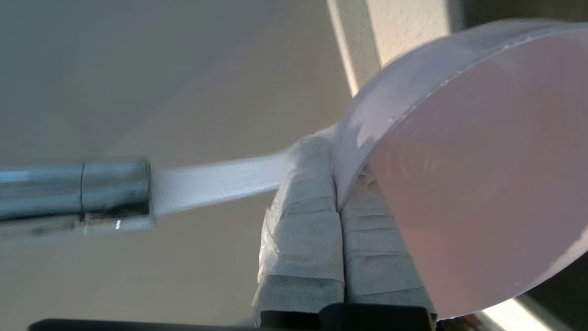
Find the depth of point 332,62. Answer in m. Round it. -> Roughly 0.46 meters
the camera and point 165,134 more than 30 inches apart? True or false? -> False
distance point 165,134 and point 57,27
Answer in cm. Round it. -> Roughly 17 centimeters
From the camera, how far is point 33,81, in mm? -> Roughly 388 millimeters
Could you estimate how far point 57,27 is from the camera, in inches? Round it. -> Roughly 15 inches
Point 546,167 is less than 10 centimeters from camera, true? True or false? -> False
